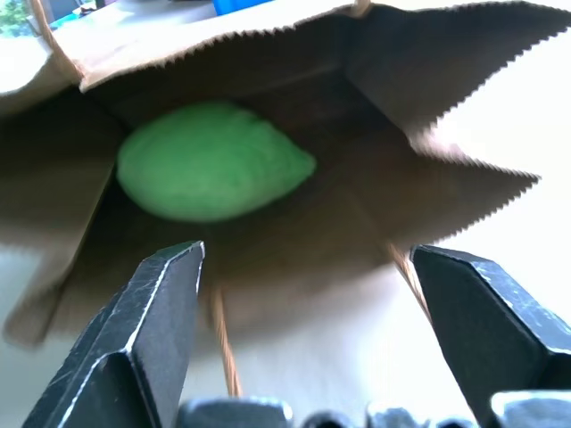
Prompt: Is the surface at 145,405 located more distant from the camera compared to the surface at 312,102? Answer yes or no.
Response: No

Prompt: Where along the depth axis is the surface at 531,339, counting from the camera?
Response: 5.9 cm

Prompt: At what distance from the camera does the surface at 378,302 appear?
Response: 13.4 cm

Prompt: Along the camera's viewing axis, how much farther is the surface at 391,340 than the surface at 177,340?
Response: 5.2 cm

